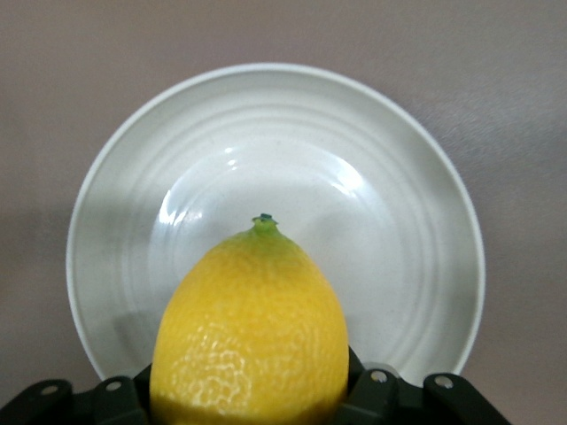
What's the distance between the spot at pixel <24, 330> and the spot at pixel <246, 371> in centimeters? Answer: ~19.8 cm
Judging from the image, how far is the lemon at <250, 332> from the plate at <390, 196> in centimeters? Answer: ~11.3 cm
What's farther from the viewpoint: the plate at <390, 196> or the spot at pixel <221, 395>? Answer: The plate at <390, 196>
Say the depth of the lemon at <250, 332>. (Unit: centimeters) Answer: ~9.1 cm
What distance separates the spot at pixel <309, 191> from the spot at pixel <325, 312> in centimeters? Answer: ~8.8 cm
Camera distance of the spot at pixel <311, 65> in centimeters? Answer: ~18.0 cm
Depth estimate for the spot at pixel <24, 330>, please. (Unit: centimeters) Answer: ~21.0 cm
Let me check the distance from the spot at pixel <221, 395> to the spot at pixel <342, 217>. (Unit: centimeters) Answer: ~11.5 cm
